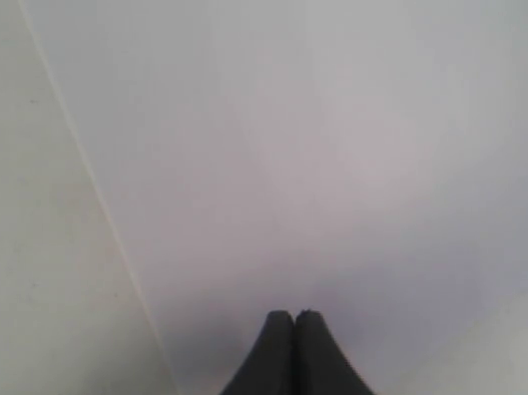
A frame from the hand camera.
Input: How far left or right should I steer the arm to line up with the paper at [368, 150]?
A: right by 2.4 centimeters
B: left by 2.4 centimeters
Output: A: right by 2.4 centimeters
Input: Measured only along the gripper's pointing direction, how far away from the fingertips is the paper at [368, 150]?
A: 4.8 centimeters
B: 2.7 centimeters
Output: A: 4.8 centimeters
